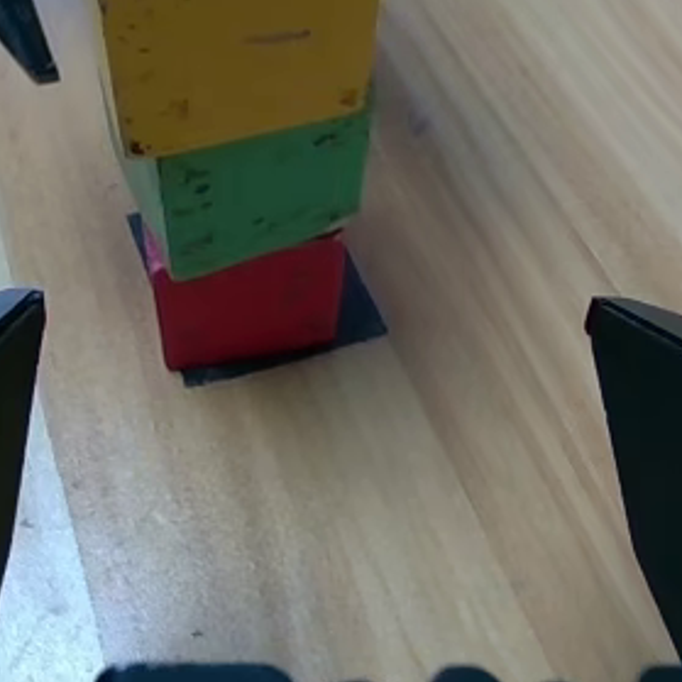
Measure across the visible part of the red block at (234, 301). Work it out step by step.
Actual size ≈ 4.1 cm
Edge pixels: (155, 301), (338, 301)
Apparent size = 338 - 155 = 183 px
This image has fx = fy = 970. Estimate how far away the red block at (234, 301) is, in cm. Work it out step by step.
Distance = focal length × actual size / apparent size = 970 × 4.1 / 183 = 21.7 cm
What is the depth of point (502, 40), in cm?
28.4
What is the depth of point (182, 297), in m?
0.200
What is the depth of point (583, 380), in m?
0.217
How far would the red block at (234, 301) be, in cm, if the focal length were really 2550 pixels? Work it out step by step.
Distance = focal length × actual size / apparent size = 2550 × 4.1 / 183 = 57.1 cm
